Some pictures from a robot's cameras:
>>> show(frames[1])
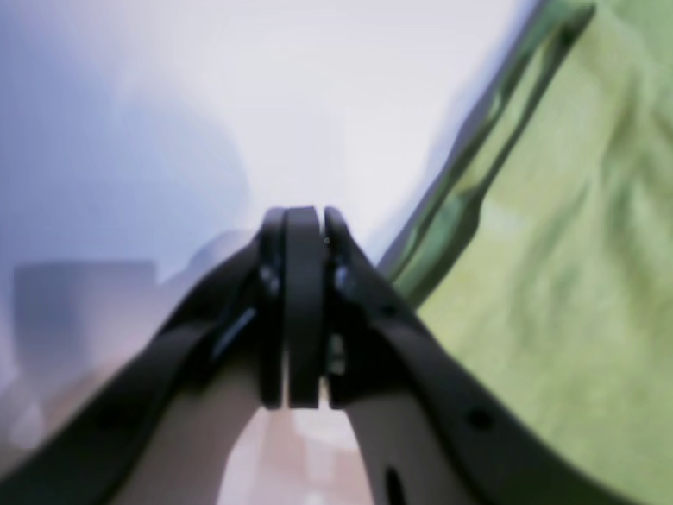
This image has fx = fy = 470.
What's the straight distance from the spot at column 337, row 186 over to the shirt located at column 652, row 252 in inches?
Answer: Around 4.0 inches.
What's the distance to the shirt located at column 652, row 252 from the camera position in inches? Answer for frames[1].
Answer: Roughly 6.1 inches from the viewpoint.
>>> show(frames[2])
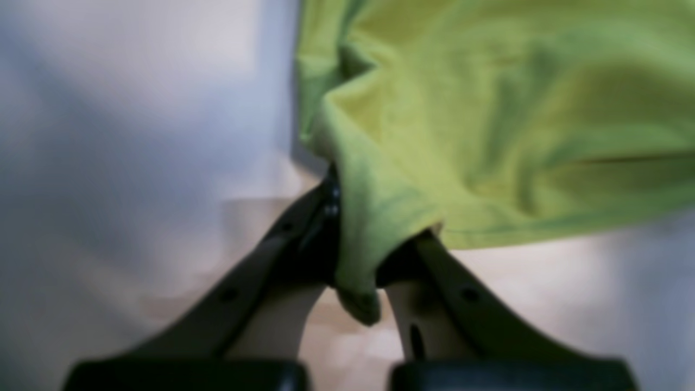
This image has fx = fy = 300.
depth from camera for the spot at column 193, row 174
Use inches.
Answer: Roughly 7.3 inches from the viewpoint.
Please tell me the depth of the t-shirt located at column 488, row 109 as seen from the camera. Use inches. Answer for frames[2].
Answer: Around 5.8 inches.
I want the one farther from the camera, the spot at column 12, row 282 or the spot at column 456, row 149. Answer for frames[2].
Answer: The spot at column 12, row 282 is farther.
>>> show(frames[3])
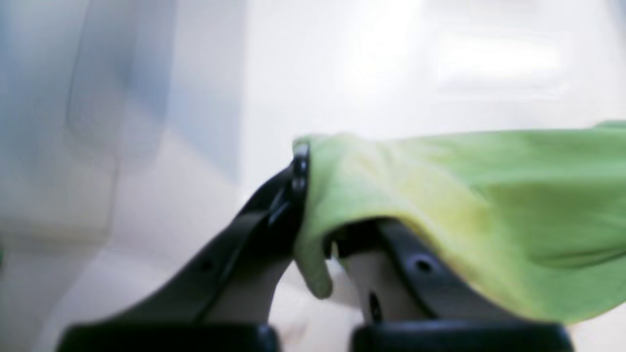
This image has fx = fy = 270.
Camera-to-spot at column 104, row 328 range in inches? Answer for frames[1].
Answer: That's 6.1 inches.
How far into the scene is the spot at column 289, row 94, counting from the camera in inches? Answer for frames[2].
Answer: The depth is 6.6 inches.
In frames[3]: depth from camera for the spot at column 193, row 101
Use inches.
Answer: 15.7 inches, roughly.
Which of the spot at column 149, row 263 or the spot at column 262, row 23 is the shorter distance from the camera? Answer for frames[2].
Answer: The spot at column 262, row 23 is closer to the camera.
